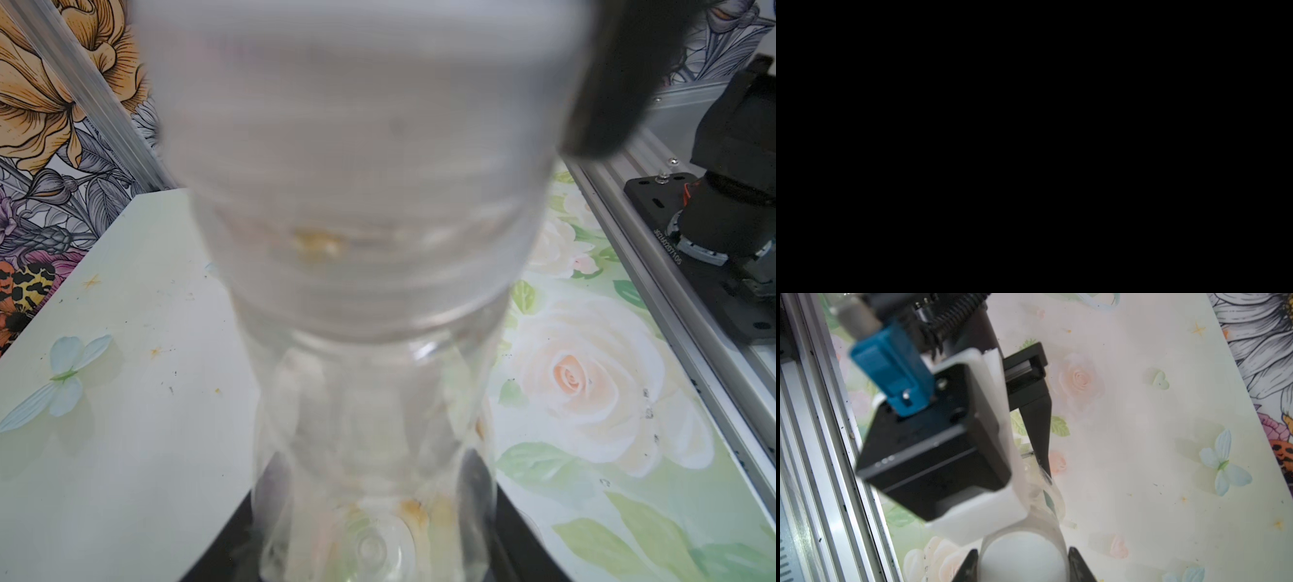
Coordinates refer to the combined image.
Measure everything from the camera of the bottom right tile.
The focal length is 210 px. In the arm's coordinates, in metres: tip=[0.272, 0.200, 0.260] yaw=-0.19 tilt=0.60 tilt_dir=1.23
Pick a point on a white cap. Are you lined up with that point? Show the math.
White cap: pixel (1020, 572)
Spot straight below the gripper: (1024, 556)
Offset right in the image ≈ -0.003 m
Offset up in the image ≈ -0.001 m
Image right, in the arm's axes = (cos(yaw), sin(yaw)) = (cos(-0.19), sin(-0.19)) = (0.982, -0.189)
Image up, in the arm's axes = (-sin(yaw), cos(yaw)) = (0.189, 0.982)
Move = offset right × image right + offset up × image up = -0.003 × (0.982, -0.189) + (-0.001) × (0.189, 0.982) = (-0.003, 0.000) m
Goal = tip + move = (0.272, 0.200) + (-0.003, 0.000) = (0.269, 0.200) m
Length of the move = √((-0.003)² + 0.000²) = 0.003 m
Lined up (within 0.02 m)? 0.003 < 0.02, so yes
